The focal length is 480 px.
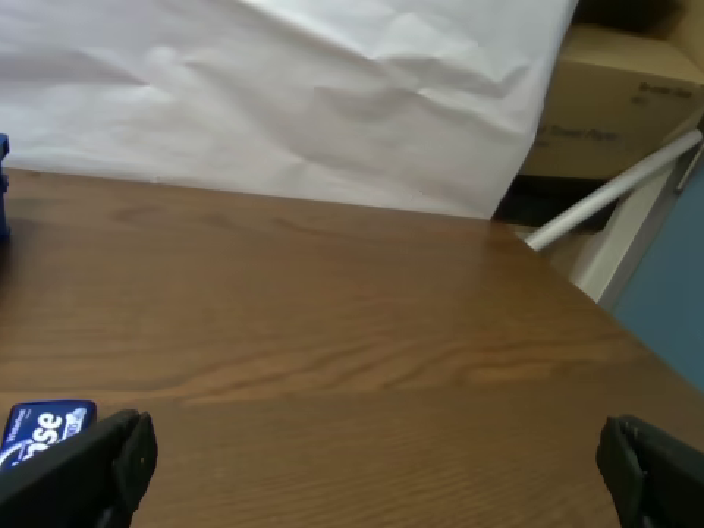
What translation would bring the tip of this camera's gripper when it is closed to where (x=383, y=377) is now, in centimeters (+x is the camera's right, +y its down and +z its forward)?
(1.9, 5.9, 28.3)

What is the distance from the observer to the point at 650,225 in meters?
0.826

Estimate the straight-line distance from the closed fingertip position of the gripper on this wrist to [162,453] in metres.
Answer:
0.229

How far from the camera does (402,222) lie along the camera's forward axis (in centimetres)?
66.8

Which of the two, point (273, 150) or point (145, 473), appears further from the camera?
point (273, 150)

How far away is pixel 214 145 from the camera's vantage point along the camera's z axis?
57.6cm

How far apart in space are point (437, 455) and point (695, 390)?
0.334 m

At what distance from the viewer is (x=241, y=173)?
0.603 m

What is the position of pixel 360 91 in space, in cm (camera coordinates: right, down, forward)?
(1.1, -20.9, 58.5)

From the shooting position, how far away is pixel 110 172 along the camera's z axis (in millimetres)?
561

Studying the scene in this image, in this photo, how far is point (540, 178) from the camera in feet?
2.624

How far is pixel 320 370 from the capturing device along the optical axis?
0.372 m

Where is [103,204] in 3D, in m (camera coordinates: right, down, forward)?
(-0.257, -0.062, 0.514)

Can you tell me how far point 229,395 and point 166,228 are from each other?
9.41 inches

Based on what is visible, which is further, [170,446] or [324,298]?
[324,298]

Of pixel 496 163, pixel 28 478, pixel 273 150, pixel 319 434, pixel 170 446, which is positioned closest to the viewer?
pixel 28 478

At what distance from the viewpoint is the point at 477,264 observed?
0.609 m

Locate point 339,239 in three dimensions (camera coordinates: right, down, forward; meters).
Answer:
(-0.014, -0.029, 0.572)

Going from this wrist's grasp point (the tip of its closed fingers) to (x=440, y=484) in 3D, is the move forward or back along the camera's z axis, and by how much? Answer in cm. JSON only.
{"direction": "forward", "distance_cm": 20.6}

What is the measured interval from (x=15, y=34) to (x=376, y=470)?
0.504 metres

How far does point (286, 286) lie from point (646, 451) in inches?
15.70

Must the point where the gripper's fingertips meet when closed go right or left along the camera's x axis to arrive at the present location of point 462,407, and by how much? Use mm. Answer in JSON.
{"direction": "right", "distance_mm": 81}

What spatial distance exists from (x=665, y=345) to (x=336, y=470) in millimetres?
749

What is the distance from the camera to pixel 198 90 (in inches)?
21.14

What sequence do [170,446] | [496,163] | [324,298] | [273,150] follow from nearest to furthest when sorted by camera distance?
1. [170,446]
2. [324,298]
3. [273,150]
4. [496,163]

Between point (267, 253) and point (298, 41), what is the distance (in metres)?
0.237

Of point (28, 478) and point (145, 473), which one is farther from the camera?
point (145, 473)
